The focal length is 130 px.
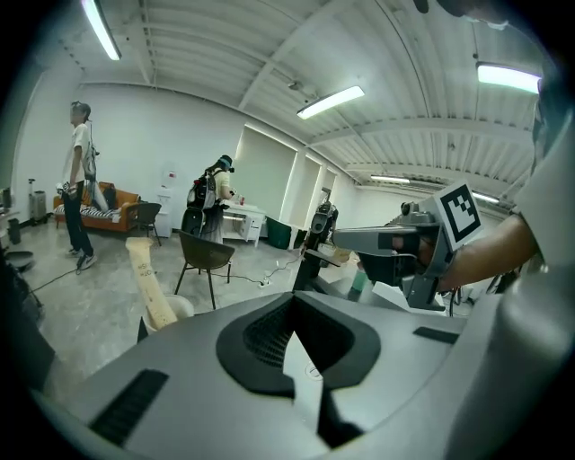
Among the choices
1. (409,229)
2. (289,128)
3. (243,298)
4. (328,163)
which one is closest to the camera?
(409,229)

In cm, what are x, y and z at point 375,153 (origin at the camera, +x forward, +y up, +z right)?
(286.4, 189.9, 218.0)

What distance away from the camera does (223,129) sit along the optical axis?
2.221 metres

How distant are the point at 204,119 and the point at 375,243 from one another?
327.2cm

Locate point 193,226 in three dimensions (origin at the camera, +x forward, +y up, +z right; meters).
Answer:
(1.335, 0.007, -1.075)

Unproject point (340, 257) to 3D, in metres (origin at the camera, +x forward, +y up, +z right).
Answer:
(3.098, -0.719, 1.212)

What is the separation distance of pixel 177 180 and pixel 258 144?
189.3 cm

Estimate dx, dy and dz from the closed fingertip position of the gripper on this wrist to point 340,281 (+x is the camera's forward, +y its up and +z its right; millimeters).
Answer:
(492, -207, 234)

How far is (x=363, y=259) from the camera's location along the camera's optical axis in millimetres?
185

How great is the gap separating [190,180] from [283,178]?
2214mm

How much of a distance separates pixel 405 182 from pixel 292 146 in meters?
3.682

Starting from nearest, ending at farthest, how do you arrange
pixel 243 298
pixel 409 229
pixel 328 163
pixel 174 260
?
pixel 409 229 → pixel 243 298 → pixel 174 260 → pixel 328 163

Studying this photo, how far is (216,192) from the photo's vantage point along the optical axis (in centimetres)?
145.1

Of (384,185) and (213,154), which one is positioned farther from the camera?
(384,185)

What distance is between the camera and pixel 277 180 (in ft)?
11.099

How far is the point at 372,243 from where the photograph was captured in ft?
0.476

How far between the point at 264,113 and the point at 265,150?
33.02 inches

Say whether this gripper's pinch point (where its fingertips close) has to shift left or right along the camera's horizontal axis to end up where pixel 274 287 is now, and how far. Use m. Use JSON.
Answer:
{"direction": "left", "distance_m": 0.201}

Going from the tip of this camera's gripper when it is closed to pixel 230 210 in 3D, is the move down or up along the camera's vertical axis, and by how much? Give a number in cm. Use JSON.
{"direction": "up", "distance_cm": 36.5}

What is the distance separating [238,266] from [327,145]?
3.680 metres

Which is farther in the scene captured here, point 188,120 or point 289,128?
point 289,128

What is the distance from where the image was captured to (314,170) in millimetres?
3931

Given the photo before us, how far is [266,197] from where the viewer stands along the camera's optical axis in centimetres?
335.7

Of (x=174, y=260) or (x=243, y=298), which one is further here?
(x=174, y=260)

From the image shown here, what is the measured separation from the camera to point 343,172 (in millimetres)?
4513

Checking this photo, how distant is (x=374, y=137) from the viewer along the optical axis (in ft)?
7.393

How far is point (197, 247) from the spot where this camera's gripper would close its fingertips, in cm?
112.2
